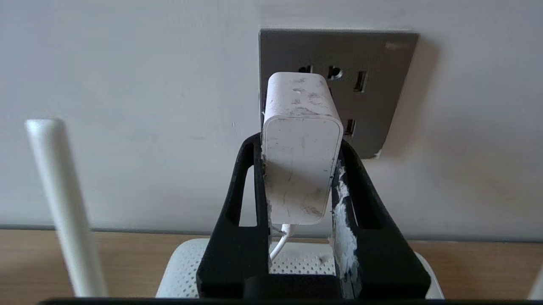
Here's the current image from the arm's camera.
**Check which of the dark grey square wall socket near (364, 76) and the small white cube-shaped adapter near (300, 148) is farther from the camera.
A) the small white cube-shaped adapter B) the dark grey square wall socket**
B)

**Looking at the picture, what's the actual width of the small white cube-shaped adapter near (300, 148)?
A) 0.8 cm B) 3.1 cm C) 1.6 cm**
B)

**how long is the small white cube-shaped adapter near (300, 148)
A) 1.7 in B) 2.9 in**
B)

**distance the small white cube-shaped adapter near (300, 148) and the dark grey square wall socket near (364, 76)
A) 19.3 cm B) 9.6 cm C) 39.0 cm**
B)

